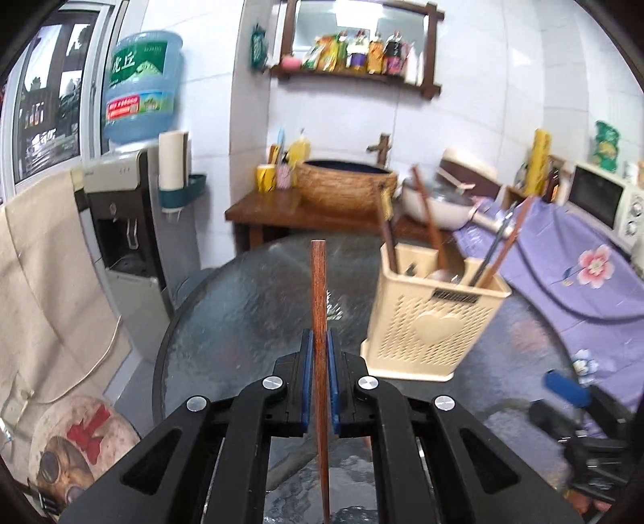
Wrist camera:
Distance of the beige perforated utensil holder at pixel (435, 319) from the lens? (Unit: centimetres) Roughly 23.2 centimetres
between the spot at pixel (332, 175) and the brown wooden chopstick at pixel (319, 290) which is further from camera The spot at pixel (332, 175)
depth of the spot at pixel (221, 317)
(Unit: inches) Roughly 14.6 inches
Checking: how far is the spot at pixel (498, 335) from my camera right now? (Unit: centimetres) Roughly 36.7 centimetres
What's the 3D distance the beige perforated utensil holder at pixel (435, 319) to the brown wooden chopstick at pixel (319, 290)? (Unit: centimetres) Roughly 17.1 centimetres
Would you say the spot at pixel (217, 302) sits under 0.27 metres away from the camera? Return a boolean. False
